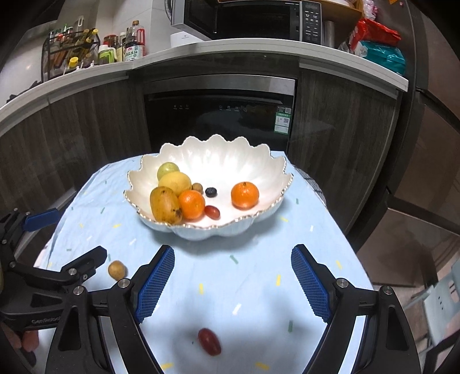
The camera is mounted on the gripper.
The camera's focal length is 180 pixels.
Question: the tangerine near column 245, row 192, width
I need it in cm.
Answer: 4.6 centimeters

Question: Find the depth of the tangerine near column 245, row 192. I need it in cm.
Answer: 28.5 centimeters

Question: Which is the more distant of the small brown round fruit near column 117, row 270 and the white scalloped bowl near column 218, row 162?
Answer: the white scalloped bowl

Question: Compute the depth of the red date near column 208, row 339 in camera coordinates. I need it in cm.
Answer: 13.4 centimeters

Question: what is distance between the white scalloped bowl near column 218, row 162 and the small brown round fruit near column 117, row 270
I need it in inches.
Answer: 11.8 inches

